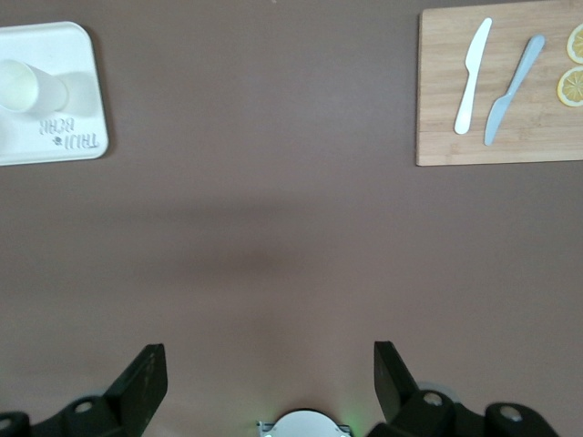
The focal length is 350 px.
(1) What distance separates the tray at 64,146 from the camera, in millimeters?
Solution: Around 621 millimeters.
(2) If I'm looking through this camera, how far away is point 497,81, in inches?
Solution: Around 21.6 inches.
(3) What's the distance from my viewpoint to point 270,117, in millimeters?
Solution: Around 595 millimeters.
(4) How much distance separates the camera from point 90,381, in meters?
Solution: Around 0.726 meters.
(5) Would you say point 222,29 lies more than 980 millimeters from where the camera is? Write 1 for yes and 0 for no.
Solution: 0
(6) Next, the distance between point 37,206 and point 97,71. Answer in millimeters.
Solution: Around 274 millimeters.
